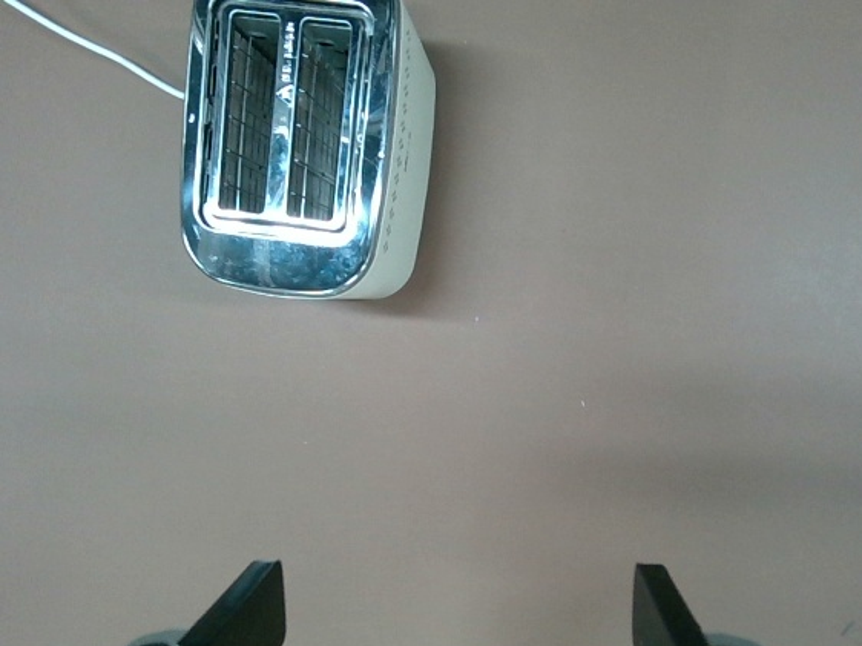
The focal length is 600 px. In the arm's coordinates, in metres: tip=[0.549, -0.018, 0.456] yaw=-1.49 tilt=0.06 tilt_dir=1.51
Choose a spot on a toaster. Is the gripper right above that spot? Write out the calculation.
Toaster: pixel (312, 95)
Spot straight below the gripper: (514, 399)
Gap right in the picture: about -0.149 m
Gap up in the picture: about 0.257 m
Picture right, in the arm's axes = (cos(yaw), sin(yaw)) = (cos(-1.49), sin(-1.49)) = (0.081, -0.997)
Picture up, in the arm's axes = (-sin(yaw), cos(yaw)) = (0.997, 0.081)
Move = gap right * picture right + gap up * picture up = -0.149 * (0.081, -0.997) + 0.257 * (0.997, 0.081) = (0.244, 0.169) m
Target = tip + move = (0.549, -0.018) + (0.244, 0.169) = (0.793, 0.151) m
Distance to move = sqrt(0.244^2 + 0.169^2) = 0.297 m
Lined up (within 0.02 m)? 0.297 >= 0.02, so no
